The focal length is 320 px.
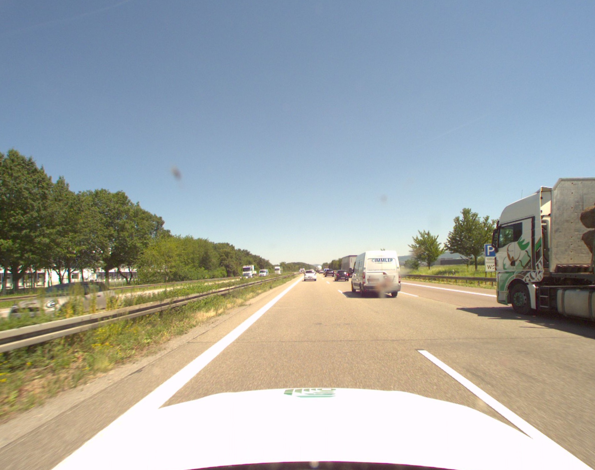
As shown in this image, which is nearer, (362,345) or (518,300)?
(362,345)

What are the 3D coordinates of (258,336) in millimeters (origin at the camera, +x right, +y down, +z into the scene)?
(-882, 2289, 7134)

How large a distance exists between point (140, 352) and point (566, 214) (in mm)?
10667

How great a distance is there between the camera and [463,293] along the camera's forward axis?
1746 cm

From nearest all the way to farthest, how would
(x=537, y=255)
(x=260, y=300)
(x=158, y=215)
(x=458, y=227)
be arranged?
(x=537, y=255)
(x=260, y=300)
(x=458, y=227)
(x=158, y=215)

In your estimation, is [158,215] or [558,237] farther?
[158,215]

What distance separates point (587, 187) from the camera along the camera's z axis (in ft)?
25.8

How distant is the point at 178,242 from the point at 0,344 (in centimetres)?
7224

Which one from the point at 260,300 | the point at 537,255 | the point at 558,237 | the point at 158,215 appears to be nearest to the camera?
the point at 558,237

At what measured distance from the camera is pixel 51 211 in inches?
1655

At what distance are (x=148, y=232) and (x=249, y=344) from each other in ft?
226

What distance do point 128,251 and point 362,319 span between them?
2793 inches

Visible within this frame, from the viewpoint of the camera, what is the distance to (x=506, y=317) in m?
9.00

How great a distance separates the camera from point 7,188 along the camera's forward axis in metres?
38.5

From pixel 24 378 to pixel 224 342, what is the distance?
3324 millimetres

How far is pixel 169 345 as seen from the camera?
22.2ft

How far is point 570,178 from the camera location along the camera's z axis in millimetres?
8701

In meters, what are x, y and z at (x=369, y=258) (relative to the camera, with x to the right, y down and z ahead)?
(3.59, 1.20, 15.70)

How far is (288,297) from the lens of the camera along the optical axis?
16.9m

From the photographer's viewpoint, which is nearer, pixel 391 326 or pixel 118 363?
pixel 118 363

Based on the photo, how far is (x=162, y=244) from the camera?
64775 mm

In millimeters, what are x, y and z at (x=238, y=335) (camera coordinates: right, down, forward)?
(-1347, 2280, 7163)

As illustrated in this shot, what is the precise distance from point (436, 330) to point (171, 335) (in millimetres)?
6375
